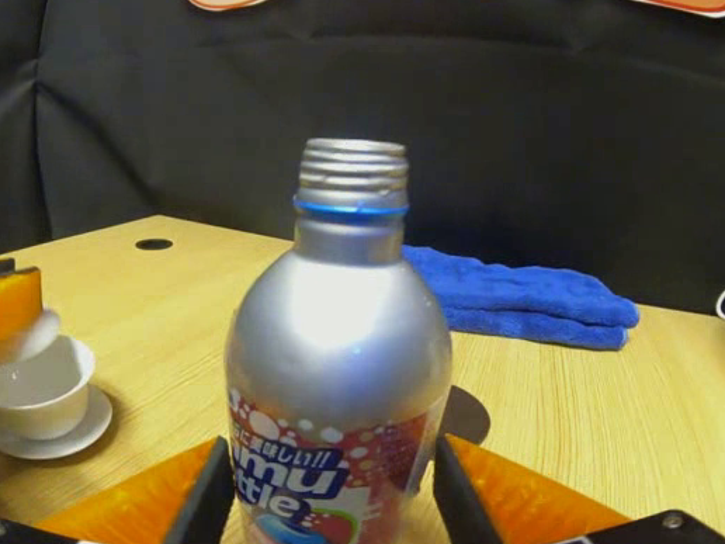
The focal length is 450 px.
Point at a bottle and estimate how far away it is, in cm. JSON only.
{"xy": [339, 349], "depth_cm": 9.7}
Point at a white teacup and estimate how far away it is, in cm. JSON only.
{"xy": [20, 412], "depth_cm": 19.0}
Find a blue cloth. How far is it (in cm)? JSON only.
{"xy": [538, 304], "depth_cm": 40.1}
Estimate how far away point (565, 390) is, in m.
0.307
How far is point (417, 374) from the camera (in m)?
0.101
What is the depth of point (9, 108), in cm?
67.2
